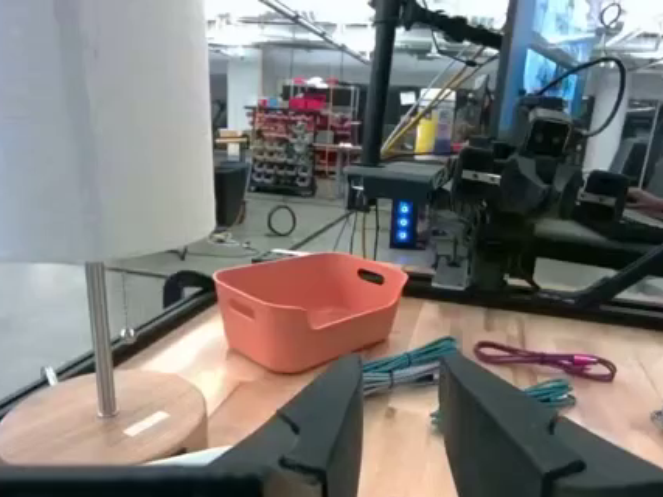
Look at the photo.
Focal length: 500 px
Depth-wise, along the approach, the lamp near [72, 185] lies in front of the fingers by 14.7 cm.
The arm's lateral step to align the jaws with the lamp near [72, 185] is 14.8 cm left.
